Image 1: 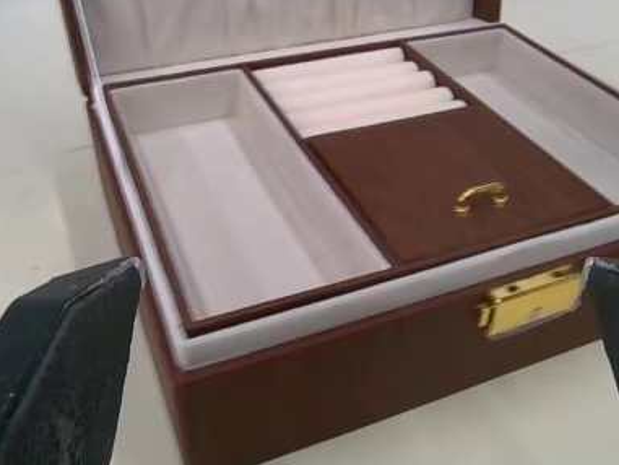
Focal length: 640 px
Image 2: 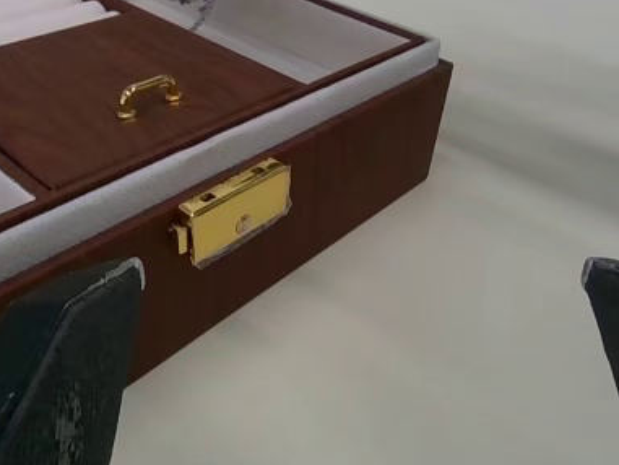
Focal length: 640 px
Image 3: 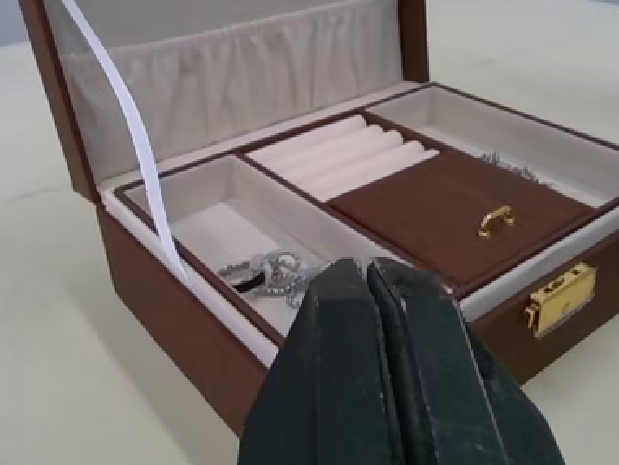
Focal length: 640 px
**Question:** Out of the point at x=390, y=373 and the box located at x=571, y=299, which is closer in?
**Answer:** The point at x=390, y=373.

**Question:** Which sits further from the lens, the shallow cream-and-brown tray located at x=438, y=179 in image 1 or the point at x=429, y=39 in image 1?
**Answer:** The point at x=429, y=39 in image 1.

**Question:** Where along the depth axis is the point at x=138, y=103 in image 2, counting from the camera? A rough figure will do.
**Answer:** 18 centimeters.

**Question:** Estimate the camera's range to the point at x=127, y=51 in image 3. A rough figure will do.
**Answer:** 30 centimeters.

